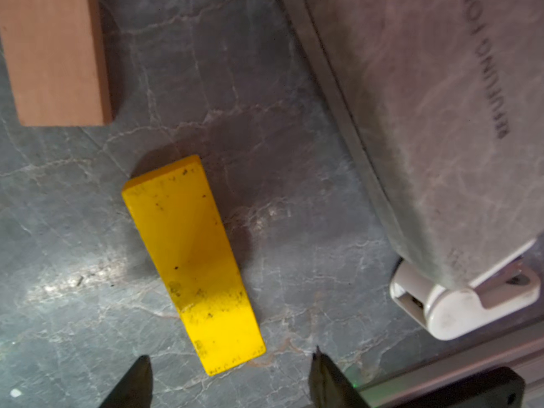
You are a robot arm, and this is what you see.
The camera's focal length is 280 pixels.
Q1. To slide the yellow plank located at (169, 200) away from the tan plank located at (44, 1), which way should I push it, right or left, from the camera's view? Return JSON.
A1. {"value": "right"}

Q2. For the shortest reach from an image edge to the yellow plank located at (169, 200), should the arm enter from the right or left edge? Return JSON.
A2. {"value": "left"}

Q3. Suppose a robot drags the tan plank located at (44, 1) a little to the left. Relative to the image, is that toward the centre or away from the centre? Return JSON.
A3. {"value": "away from the centre"}

